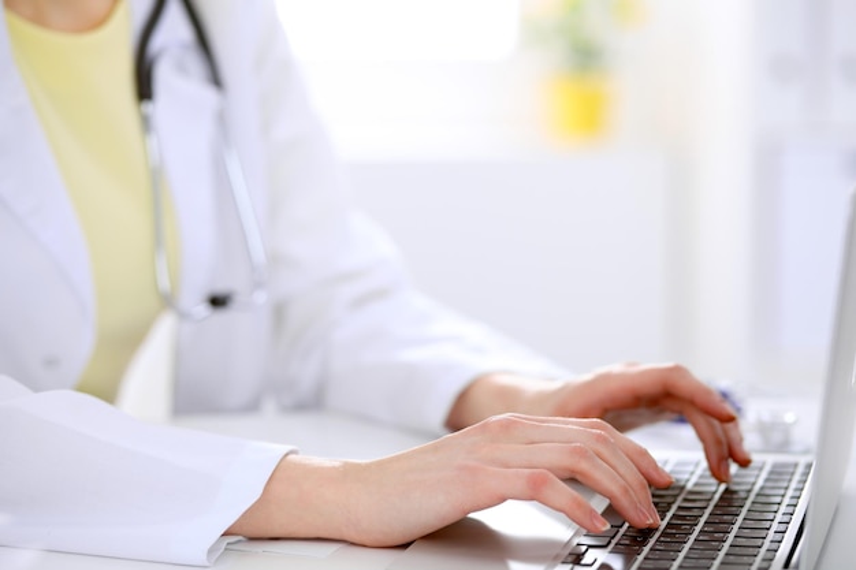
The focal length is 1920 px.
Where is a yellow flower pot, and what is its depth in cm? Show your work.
Pixel: (579, 105)
Opposite edges: (576, 138), (580, 75)
Span in the image = √((580 - 576)² + (138 - 75)²) = 63 px
True span ≈ 12.0 cm
Distance = focal length · true span / span in the image = 1920 · 12.0 / 63 = 365.7 cm
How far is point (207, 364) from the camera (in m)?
1.965
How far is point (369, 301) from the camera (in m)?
1.951
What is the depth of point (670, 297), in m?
3.620
